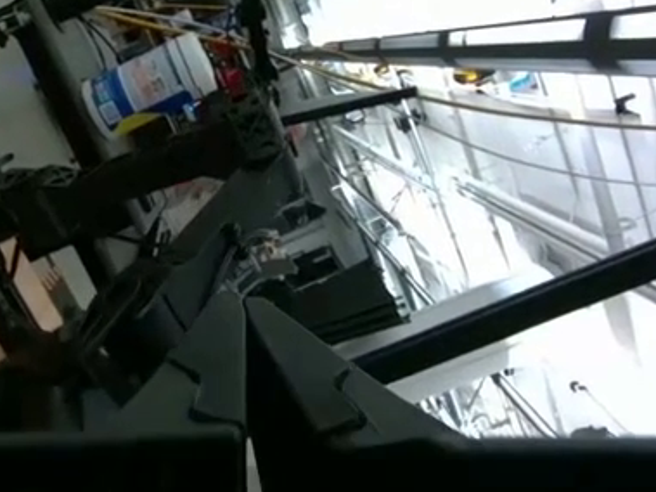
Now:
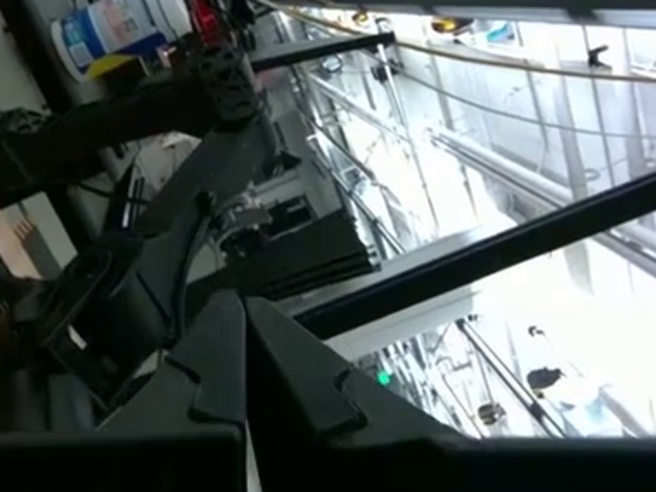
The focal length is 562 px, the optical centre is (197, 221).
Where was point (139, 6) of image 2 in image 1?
[166, 66]
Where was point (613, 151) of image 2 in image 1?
[648, 200]
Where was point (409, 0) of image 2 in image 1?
[430, 53]
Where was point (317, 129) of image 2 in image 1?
[342, 179]
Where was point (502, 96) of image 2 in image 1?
[529, 145]
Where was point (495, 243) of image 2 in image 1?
[529, 298]
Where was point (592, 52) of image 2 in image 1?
[619, 101]
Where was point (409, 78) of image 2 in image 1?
[433, 130]
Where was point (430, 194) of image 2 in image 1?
[458, 244]
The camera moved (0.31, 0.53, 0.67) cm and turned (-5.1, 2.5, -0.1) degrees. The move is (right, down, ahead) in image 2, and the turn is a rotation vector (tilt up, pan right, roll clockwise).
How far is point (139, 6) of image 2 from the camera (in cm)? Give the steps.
Match in image 1: (166, 66)
Lens distortion: small
With the camera's turn undone = (166, 66) rotated by (5.1, -2.5, 0.1) degrees = (140, 10)
Disparity in y = 10 - 6 = 4 px, too small to triangulate
Estimated depth ≈ 89.9 cm
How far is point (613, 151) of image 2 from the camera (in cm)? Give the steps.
Match in image 1: (648, 200)
Lens distortion: too large to triangulate
Estimated depth ≈ 304.4 cm
